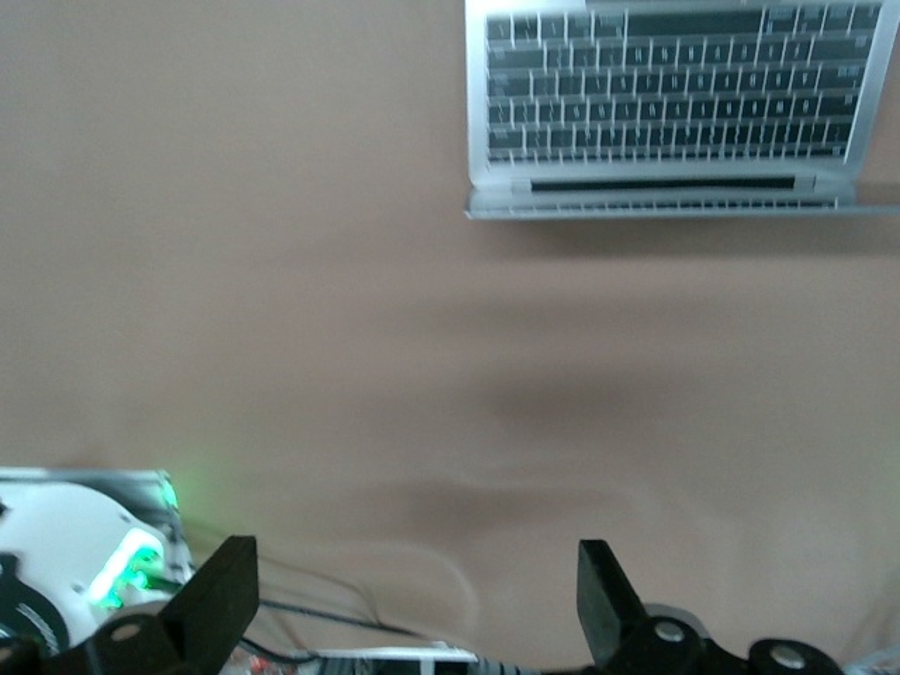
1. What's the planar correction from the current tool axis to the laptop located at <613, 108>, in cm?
12.8 centimeters right, 21.5 centimeters up
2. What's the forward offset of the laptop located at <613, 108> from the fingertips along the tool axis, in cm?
25.9 centimeters
